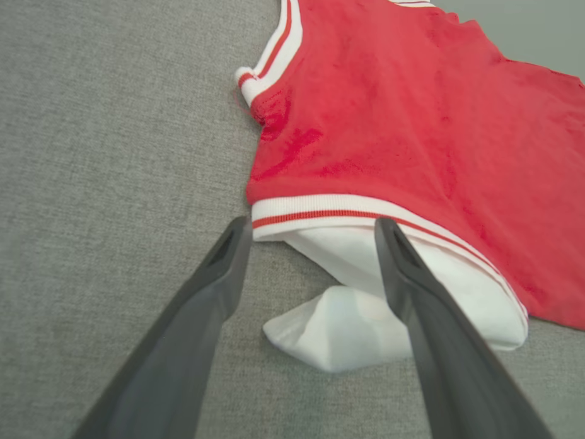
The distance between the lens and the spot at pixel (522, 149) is twenty-three centimetres.
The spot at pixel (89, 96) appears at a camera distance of thirteen centimetres.
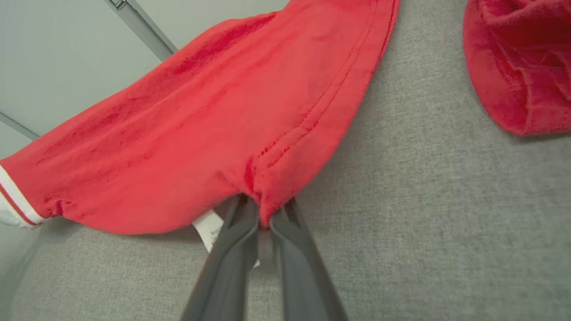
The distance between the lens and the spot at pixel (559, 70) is twelve centimetres.
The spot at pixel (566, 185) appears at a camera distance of eleven centimetres.
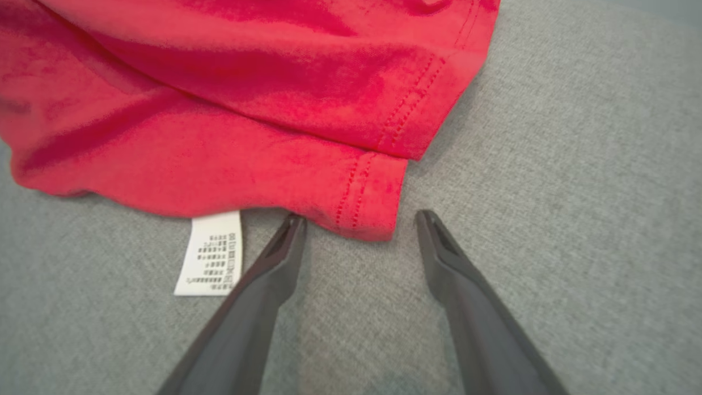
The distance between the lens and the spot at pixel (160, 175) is twelve centimetres.
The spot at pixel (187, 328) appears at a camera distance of ten centimetres.
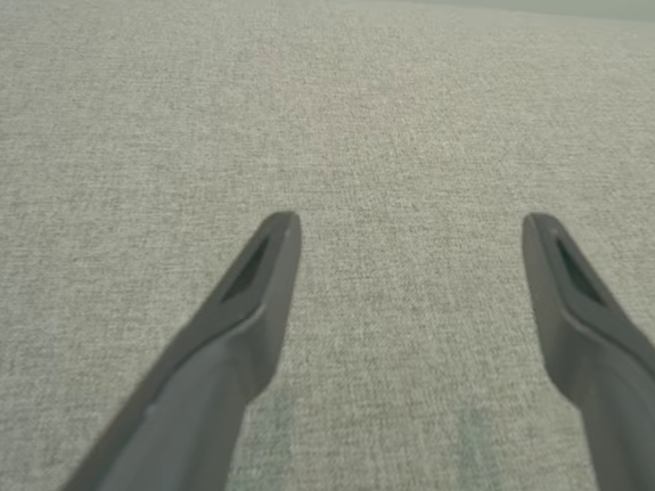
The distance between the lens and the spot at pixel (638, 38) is thirty-two centimetres.
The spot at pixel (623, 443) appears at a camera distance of six centimetres.
